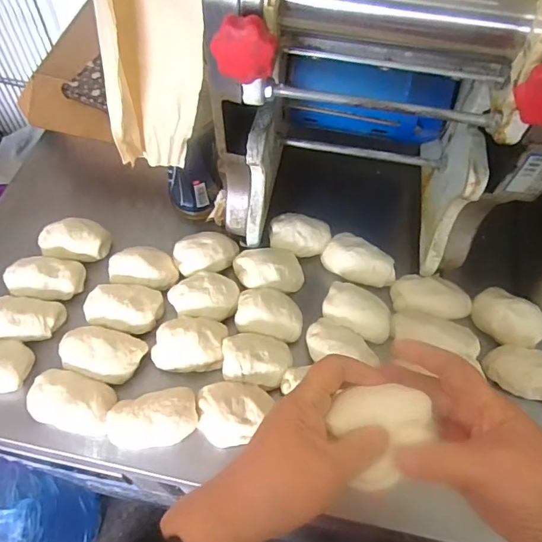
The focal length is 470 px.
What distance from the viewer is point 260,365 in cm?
48.7

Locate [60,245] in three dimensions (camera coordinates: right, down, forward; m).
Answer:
(-0.251, -0.030, 0.564)

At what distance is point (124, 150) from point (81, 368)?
0.229 m

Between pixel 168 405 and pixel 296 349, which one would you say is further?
pixel 296 349

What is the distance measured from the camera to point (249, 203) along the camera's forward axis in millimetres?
546

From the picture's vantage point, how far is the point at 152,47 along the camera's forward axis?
0.427 meters

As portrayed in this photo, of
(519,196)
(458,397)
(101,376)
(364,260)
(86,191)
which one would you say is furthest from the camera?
(86,191)

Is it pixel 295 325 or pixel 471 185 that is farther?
pixel 295 325

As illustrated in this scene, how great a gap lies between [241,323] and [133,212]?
0.234m

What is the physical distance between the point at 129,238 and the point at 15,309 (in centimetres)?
16.5

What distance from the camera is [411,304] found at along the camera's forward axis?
1.802 ft

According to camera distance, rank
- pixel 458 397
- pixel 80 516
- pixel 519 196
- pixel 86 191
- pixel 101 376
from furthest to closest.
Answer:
pixel 80 516, pixel 86 191, pixel 101 376, pixel 519 196, pixel 458 397

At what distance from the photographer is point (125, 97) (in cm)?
44.0

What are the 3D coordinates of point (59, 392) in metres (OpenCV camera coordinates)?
(-0.209, 0.120, 0.467)

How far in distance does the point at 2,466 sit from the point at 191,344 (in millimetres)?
597

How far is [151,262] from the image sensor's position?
0.554 metres

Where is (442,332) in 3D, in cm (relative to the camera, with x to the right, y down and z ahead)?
(18.5, 6.6, 50.9)

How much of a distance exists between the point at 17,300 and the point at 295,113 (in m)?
0.381

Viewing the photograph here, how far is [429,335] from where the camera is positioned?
0.510 m

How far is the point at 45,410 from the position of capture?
469mm

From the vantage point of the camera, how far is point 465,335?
0.517m

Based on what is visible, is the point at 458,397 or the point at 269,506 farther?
the point at 458,397

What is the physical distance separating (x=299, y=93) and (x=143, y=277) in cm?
27.3
